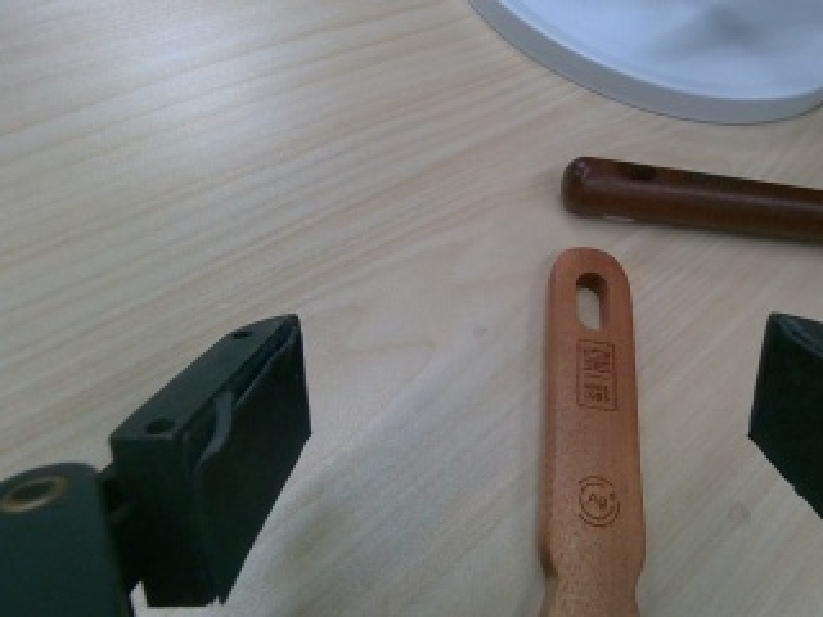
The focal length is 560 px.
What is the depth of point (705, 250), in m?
0.194
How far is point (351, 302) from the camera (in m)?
0.161
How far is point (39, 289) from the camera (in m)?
0.147
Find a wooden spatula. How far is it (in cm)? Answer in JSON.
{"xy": [590, 438], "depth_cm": 14.3}
